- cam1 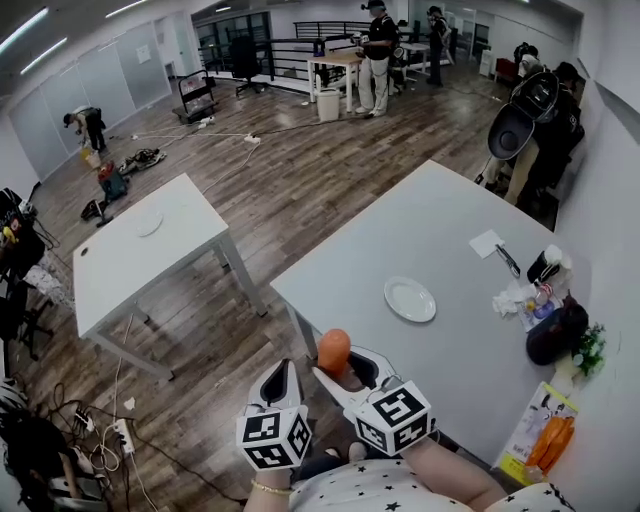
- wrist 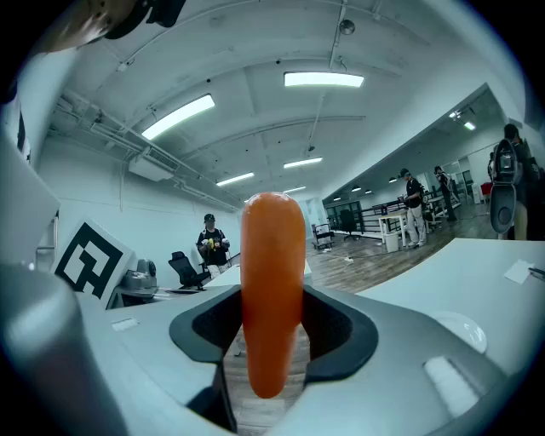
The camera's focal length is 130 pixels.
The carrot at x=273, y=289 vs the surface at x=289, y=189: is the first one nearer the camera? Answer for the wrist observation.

yes

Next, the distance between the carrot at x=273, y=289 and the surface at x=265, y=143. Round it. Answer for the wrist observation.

347cm

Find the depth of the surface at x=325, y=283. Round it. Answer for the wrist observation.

179cm

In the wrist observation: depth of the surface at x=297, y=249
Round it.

8cm

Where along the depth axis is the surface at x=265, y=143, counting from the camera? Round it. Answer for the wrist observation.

294cm

